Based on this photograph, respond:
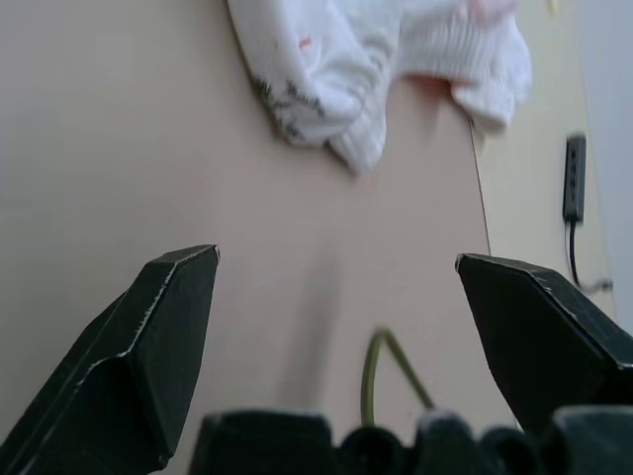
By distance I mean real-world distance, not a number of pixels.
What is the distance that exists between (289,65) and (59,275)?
0.094 metres

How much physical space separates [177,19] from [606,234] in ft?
1.866

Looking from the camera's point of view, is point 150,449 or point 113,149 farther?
point 113,149

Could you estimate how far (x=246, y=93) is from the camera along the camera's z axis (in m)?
0.135

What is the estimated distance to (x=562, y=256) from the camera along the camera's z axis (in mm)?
418

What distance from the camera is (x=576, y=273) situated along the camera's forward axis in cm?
44.3

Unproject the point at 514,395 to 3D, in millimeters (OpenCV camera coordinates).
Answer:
(40, 32, 77)

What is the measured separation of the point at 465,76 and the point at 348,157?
11.8 centimetres

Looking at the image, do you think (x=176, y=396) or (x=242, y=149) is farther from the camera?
(x=242, y=149)

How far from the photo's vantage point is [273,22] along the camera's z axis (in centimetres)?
12.8

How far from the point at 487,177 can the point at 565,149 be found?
0.274m

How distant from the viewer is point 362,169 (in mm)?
170

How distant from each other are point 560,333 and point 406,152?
157 millimetres

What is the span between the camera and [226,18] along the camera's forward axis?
132 mm

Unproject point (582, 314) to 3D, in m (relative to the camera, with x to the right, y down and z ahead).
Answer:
(0.044, 0.013, 0.063)

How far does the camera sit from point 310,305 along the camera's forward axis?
14.9cm

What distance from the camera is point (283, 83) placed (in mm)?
134

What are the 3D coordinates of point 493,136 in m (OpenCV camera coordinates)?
(0.142, -0.078, 0.304)

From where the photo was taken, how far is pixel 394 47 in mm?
173

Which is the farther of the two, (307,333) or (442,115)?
(442,115)

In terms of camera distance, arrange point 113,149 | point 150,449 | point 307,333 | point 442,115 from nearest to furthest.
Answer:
point 150,449, point 113,149, point 307,333, point 442,115

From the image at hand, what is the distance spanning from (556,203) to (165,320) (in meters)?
0.467

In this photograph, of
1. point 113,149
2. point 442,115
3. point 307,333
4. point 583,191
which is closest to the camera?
point 113,149
